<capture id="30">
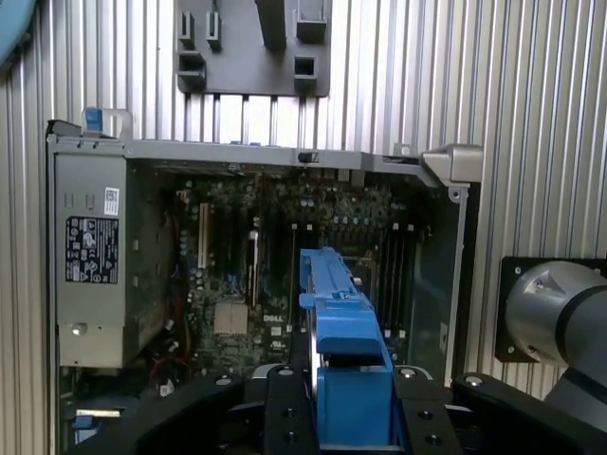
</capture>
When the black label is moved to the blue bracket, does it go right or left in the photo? Right
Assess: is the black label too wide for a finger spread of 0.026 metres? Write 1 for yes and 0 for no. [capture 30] 1
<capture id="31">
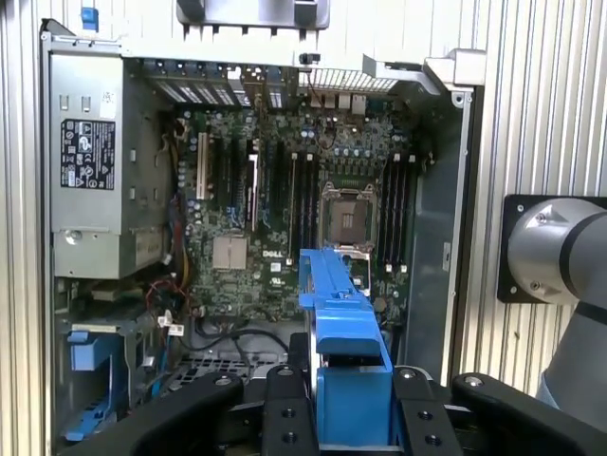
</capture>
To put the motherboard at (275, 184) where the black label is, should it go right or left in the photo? Left
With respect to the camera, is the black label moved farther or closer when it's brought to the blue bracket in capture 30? Closer
